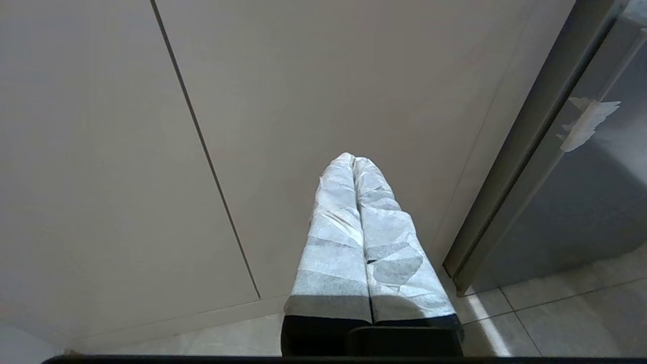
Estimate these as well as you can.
Please report the distance between the lens and point (603, 53).
(A) 0.12m
(B) 0.42m
(C) 0.18m
(D) 0.27m
(B) 0.42m
Point (426, 233) — depth?
(A) 2.21m
(B) 1.08m
(C) 1.55m
(D) 0.76m
(D) 0.76m
Taking 0.4m as the threshold, is point (495, 211) beyond it from the camera?
(A) No
(B) Yes
(B) Yes
